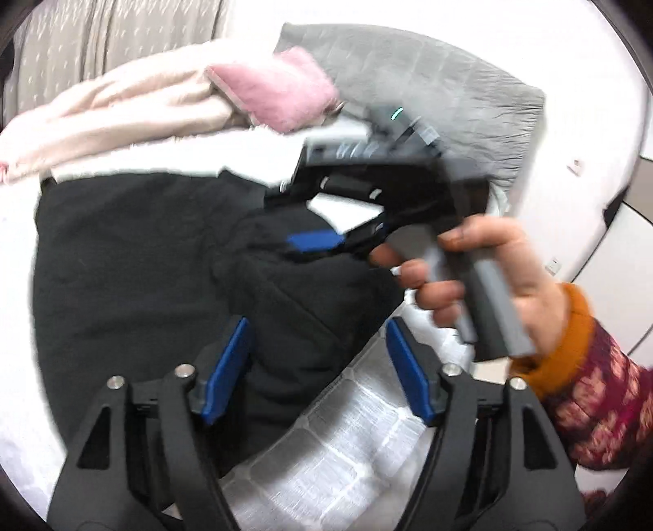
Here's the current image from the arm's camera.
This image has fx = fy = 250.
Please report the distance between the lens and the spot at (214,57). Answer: Approx. 0.606 m.
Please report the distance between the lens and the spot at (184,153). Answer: Approx. 0.493 m.
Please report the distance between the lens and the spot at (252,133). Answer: Approx. 0.691 m.
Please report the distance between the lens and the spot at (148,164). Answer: Approx. 0.426 m.
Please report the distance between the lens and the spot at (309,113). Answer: Approx. 0.815 m.
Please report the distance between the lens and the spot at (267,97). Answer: Approx. 0.682 m.
